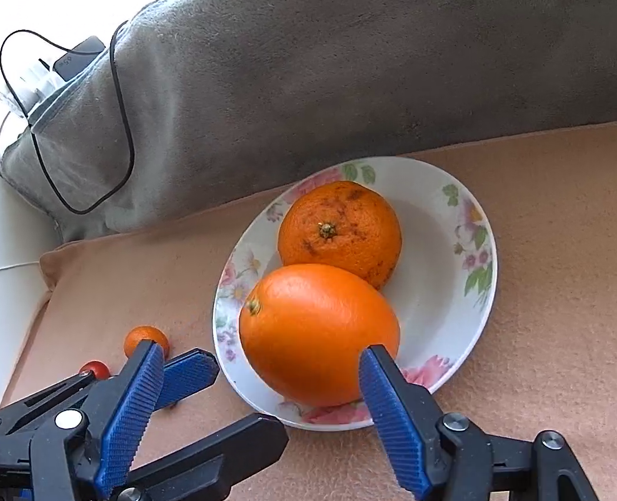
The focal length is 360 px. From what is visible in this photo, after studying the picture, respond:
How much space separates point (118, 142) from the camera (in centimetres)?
28.9

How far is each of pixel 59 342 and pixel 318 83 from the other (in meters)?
0.430

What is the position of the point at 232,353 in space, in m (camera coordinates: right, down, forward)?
(-0.046, 0.064, 0.214)

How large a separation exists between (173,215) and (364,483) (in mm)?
300

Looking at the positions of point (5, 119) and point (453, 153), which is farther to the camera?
point (5, 119)

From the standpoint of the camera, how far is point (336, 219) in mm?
195

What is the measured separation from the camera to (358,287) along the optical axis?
6.63 inches

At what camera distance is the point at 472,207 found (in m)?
0.187

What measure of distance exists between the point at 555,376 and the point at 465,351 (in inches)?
2.26

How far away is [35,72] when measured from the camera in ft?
0.960

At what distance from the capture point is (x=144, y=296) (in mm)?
339

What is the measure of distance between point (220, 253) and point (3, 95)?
1.047 ft

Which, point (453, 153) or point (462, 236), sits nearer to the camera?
point (462, 236)

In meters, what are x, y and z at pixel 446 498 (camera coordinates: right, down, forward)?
(0.027, 0.045, 0.052)

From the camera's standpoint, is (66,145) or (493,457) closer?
(493,457)

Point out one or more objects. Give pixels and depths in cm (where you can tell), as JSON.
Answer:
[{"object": "grey blanket", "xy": [373, 32], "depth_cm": 17.8}, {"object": "white floral plate", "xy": [449, 296], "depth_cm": 18.1}, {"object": "small mandarin", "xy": [138, 336]}]

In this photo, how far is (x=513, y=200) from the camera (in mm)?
203

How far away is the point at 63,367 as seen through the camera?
13.40 inches
